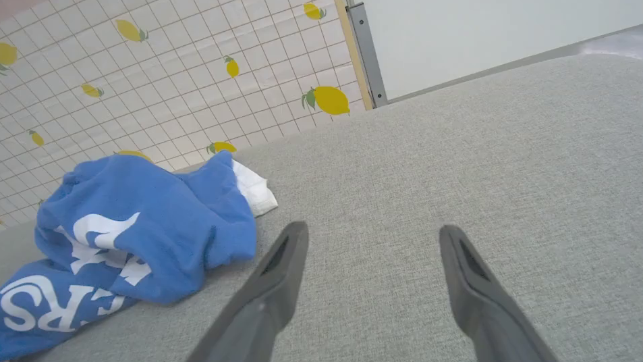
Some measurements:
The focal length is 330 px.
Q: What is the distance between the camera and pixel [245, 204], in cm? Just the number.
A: 27.2
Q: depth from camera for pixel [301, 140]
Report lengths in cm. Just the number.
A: 38.9
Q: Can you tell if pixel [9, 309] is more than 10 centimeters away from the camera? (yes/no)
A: Yes
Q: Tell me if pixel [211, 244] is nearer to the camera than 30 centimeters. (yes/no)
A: Yes
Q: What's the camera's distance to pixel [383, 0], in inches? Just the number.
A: 36.5
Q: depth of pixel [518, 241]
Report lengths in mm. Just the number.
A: 179
